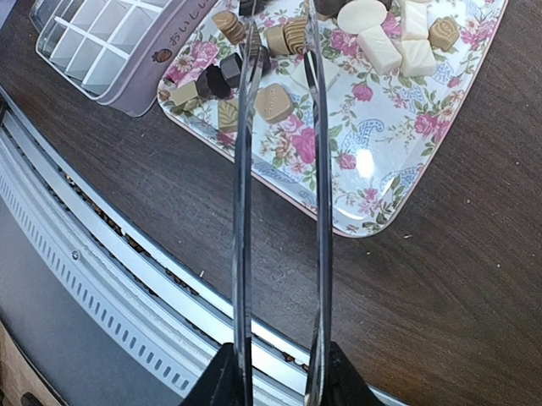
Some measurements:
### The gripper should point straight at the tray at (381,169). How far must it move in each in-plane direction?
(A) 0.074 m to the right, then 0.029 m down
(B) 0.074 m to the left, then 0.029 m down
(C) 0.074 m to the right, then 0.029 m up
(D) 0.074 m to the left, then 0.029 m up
C

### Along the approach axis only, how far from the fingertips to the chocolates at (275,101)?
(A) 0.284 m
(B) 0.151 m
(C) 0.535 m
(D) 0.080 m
B

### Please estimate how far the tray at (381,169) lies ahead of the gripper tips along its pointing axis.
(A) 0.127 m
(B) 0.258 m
A

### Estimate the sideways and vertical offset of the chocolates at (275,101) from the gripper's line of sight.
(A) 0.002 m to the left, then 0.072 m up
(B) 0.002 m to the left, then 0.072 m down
A

